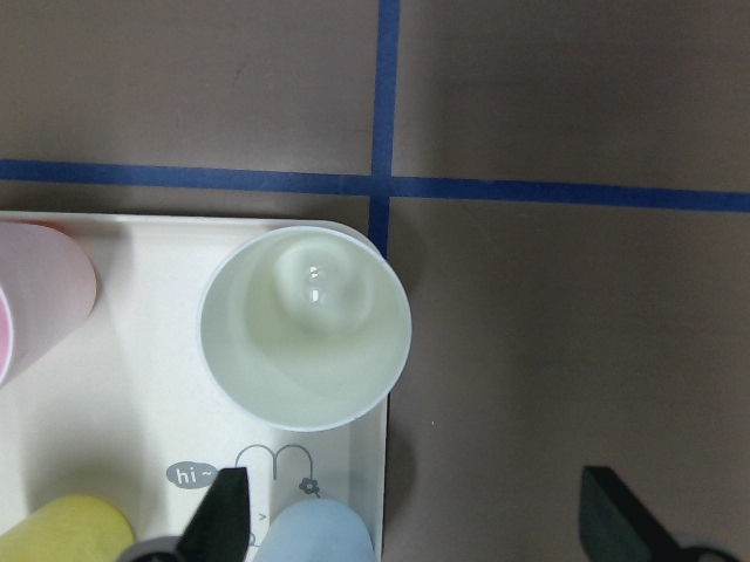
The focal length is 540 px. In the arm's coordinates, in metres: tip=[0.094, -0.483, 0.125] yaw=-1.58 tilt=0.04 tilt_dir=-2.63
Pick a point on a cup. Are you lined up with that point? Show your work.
Cup: pixel (48, 280)
Going straight down, the gripper lands at: (398, 358)
Error right in the picture: about -0.147 m
Error up in the picture: about 0.053 m
Picture right, in the arm's axes = (cos(yaw), sin(yaw)) = (cos(-1.58), sin(-1.58)) = (-0.009, -1.000)
Picture up, in the arm's axes = (-sin(yaw), cos(yaw)) = (1.000, -0.009)
Move = error right * picture right + error up * picture up = -0.147 * (-0.009, -1.000) + 0.053 * (1.000, -0.009) = (0.054, 0.147) m
Target = tip + move = (0.094, -0.483) + (0.054, 0.147) = (0.148, -0.336) m
Length of the move = sqrt(0.054^2 + 0.147^2) = 0.157 m
Lined up (within 0.02 m)? 0.157 >= 0.02, so no
